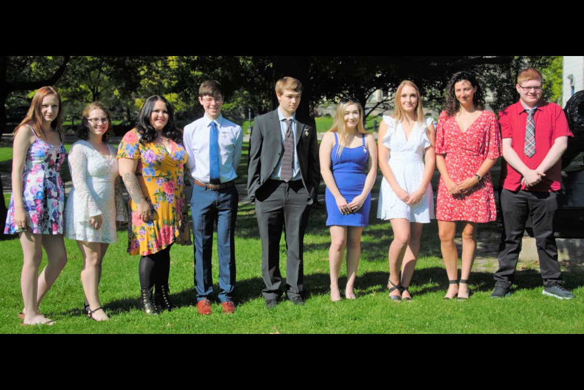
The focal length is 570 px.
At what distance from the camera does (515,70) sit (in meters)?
15.8

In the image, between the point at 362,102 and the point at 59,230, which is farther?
the point at 362,102

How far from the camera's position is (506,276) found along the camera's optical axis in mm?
5918

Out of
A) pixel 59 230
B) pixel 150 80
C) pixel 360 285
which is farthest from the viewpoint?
pixel 150 80

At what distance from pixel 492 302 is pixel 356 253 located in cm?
141

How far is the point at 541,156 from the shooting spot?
5.71 metres

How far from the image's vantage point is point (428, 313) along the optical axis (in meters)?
5.32

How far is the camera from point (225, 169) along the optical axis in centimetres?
554

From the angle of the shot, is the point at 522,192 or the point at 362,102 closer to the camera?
the point at 522,192

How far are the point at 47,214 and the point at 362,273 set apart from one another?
12.3 ft

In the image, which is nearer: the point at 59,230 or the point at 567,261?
the point at 59,230

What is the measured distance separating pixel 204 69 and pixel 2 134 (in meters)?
3.92

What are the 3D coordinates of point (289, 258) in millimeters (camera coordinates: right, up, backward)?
(-21, -642, -5770)

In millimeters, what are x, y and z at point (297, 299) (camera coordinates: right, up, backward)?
(58, -1044, -5719)

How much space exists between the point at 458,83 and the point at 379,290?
2.33 m

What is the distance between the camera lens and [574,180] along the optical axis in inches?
278

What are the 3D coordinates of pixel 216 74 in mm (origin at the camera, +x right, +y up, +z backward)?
(-1507, 2390, -11367)

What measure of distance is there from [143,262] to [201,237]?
1.94 ft

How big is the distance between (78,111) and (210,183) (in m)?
44.9

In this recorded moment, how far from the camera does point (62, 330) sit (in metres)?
5.03

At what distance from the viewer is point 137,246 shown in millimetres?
5363

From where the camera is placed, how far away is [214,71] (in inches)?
448

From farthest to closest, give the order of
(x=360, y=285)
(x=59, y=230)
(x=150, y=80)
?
(x=150, y=80) > (x=360, y=285) > (x=59, y=230)
